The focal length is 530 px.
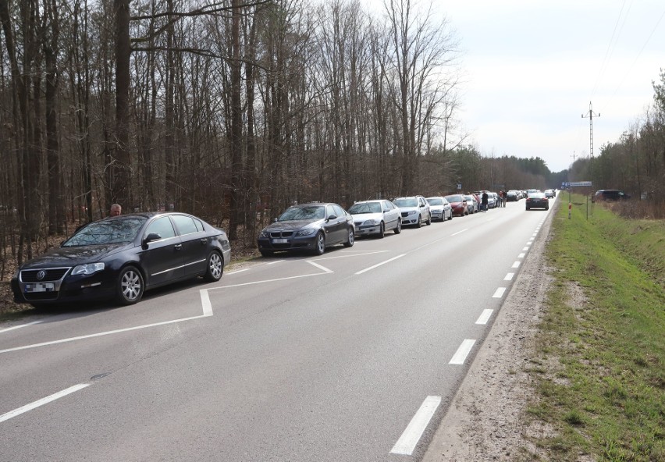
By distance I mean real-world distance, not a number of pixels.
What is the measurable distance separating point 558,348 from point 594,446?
246 cm

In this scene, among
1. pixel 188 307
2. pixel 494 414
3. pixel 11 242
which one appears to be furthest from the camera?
pixel 11 242

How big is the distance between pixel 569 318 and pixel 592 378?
2504 millimetres

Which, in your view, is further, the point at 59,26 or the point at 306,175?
the point at 306,175

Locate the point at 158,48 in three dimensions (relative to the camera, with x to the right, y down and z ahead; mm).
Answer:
(-4392, -4609, 13484)

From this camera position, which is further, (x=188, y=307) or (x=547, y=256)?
(x=547, y=256)

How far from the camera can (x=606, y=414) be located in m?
4.03

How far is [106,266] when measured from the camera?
864cm

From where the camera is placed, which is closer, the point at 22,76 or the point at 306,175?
the point at 22,76

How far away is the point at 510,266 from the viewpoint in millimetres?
12750

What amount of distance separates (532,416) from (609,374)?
4.58 ft

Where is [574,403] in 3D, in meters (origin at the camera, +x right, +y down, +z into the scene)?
(1.92, 1.37, 4.23)

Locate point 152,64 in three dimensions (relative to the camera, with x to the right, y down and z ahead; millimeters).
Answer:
(-7275, -6739, 21562)

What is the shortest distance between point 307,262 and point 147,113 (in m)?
9.62

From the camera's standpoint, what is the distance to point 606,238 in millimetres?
26141

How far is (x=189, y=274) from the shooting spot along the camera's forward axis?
10.7 metres

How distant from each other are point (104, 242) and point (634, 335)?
327 inches

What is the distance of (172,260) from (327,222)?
306 inches

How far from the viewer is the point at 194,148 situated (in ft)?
58.3

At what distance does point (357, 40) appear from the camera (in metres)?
37.2

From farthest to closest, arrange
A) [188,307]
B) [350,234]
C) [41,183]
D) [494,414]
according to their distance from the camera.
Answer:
[350,234] → [41,183] → [188,307] → [494,414]

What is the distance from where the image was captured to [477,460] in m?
3.38

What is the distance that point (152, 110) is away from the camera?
20.8 metres
